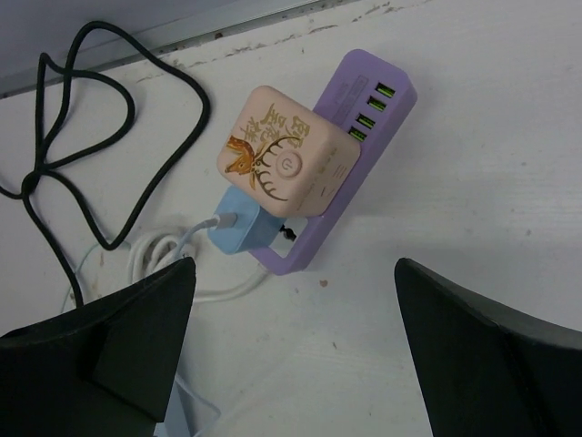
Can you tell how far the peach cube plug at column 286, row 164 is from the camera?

18.3 cm.

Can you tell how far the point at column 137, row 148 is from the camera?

35.3 cm.

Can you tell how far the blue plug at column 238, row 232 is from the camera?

21.8 cm.

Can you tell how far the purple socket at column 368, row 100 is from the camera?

22.7 cm.

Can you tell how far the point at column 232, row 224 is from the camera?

21.7 cm.

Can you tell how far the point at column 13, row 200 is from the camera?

45.2 cm.

